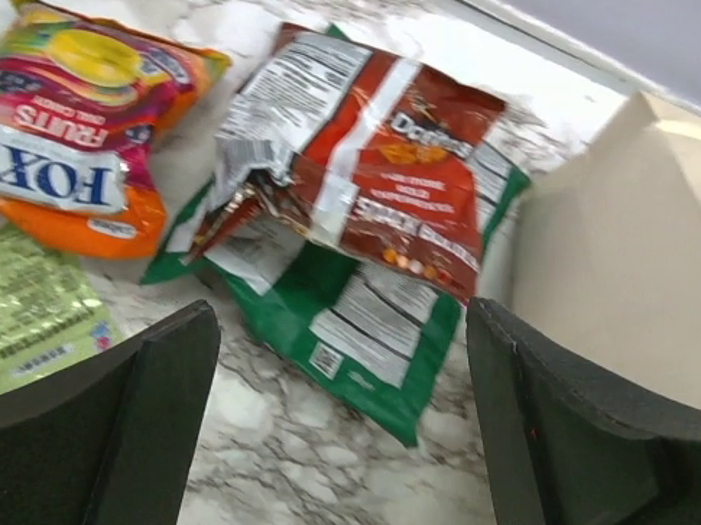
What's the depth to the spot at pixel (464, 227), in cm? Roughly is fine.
29
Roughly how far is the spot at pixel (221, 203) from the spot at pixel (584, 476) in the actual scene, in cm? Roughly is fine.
21
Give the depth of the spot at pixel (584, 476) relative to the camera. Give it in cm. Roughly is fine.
7
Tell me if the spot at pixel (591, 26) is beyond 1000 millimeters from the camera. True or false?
False.
